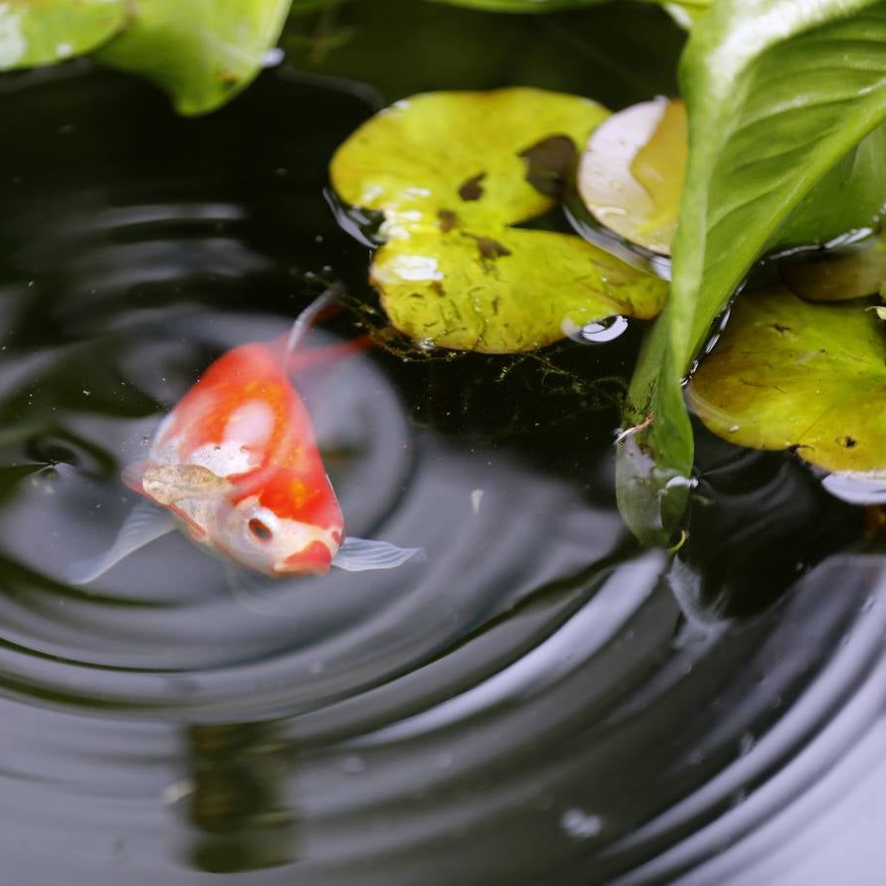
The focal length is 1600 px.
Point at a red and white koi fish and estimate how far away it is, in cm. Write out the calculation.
Position in the image: (248, 472)
Edge pixels: (216, 548), (328, 293)
Span in the image = √((328 - 216)² + (548 - 293)²) = 279 px
Physical span ≈ 7.2 cm
Distance from the camera = focal length · physical span / span in the image = 1600 · 7.2 / 279 = 41.3 cm
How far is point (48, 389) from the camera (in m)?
0.454
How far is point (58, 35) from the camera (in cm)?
48.4
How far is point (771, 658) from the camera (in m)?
0.398
